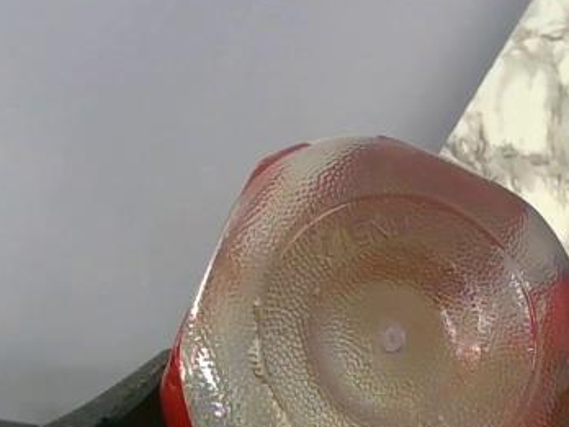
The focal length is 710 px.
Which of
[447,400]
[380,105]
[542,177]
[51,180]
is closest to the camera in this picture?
[447,400]

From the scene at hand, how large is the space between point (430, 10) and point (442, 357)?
700 mm

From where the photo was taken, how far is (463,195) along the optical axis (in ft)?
0.386

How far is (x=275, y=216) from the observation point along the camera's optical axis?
4.53 inches

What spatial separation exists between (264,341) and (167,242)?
0.685m

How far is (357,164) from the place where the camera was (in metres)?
0.118

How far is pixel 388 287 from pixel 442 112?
28.56 inches

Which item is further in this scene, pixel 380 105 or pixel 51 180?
pixel 380 105

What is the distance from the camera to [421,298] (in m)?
0.113

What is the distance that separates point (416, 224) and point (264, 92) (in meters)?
0.645

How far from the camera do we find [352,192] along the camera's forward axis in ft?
0.380

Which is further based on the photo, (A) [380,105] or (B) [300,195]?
(A) [380,105]

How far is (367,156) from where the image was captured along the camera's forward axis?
0.119 m

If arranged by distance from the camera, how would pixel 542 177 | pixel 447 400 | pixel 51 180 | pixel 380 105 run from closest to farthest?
1. pixel 447 400
2. pixel 542 177
3. pixel 51 180
4. pixel 380 105

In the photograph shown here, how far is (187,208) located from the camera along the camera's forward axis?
2.548 feet

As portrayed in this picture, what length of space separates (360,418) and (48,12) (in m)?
0.631

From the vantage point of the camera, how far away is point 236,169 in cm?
77.3

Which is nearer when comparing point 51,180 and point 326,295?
point 326,295

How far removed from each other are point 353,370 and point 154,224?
0.678m

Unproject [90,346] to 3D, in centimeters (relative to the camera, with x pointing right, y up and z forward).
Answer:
(-20.9, -14.7, 81.4)

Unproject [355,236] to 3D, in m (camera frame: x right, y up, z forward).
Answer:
(0.012, -0.004, 0.114)

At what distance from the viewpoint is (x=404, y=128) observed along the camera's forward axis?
0.805 meters

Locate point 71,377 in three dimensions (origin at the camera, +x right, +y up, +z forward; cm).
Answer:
(-23.4, -18.3, 82.4)
